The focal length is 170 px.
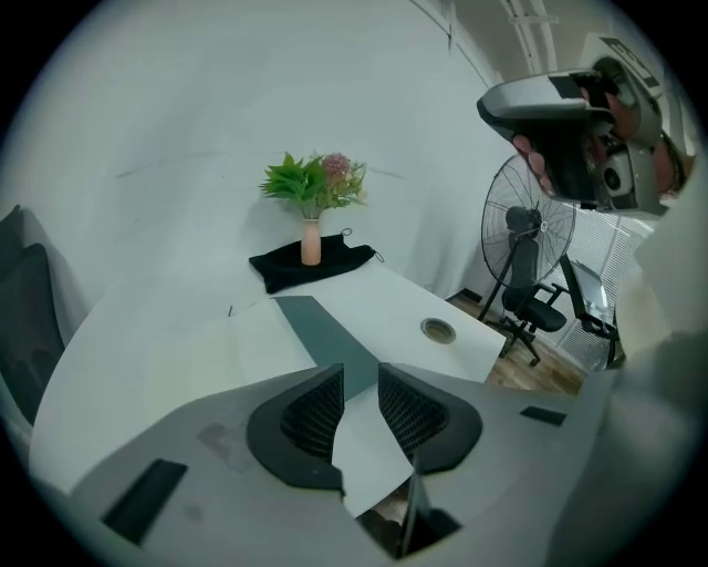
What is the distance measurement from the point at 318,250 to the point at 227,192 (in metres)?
0.304

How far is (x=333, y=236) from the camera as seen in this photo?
593 millimetres

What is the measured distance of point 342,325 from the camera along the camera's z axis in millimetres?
273

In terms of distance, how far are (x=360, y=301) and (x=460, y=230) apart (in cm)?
126.1

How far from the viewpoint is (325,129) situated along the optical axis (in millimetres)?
407

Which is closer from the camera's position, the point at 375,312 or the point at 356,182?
the point at 375,312

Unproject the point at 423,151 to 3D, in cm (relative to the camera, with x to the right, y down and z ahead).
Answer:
(31.5, -62.2, 64.4)

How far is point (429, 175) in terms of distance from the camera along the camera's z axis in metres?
0.737

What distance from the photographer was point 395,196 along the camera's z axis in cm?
68.0

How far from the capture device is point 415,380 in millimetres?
73

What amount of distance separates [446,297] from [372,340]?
1629 millimetres

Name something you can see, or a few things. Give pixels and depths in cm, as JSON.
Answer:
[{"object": "notebook", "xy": [260, 339], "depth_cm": 22.2}]

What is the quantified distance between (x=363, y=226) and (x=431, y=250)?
0.608 m

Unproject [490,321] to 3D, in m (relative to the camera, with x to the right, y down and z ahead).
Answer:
(1.512, 0.451, 1.569)

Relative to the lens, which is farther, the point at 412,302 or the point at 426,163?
the point at 426,163

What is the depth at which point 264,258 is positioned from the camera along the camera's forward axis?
426mm

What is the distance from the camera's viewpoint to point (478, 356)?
22.9cm

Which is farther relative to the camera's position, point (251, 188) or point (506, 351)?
point (506, 351)
